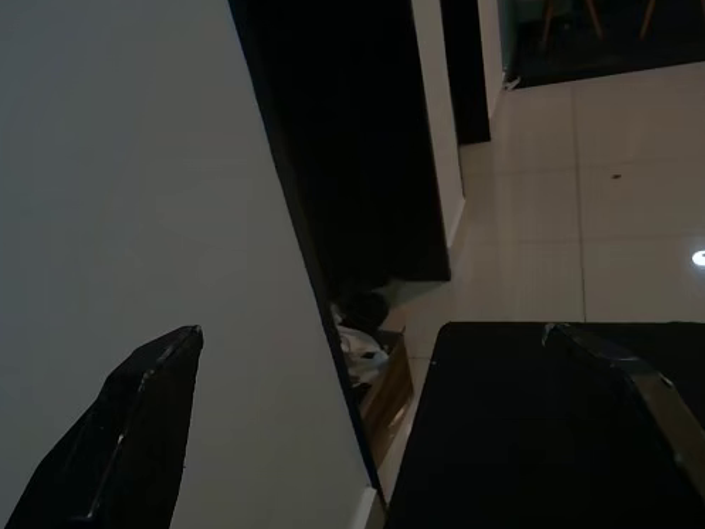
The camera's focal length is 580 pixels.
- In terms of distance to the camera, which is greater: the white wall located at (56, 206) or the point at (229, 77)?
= point at (229, 77)
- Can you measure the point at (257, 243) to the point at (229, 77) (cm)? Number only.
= 17.6
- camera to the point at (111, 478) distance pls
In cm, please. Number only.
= 6.9
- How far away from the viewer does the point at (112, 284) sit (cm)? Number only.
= 43.9
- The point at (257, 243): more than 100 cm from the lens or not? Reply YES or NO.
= NO
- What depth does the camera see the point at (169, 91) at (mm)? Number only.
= 508
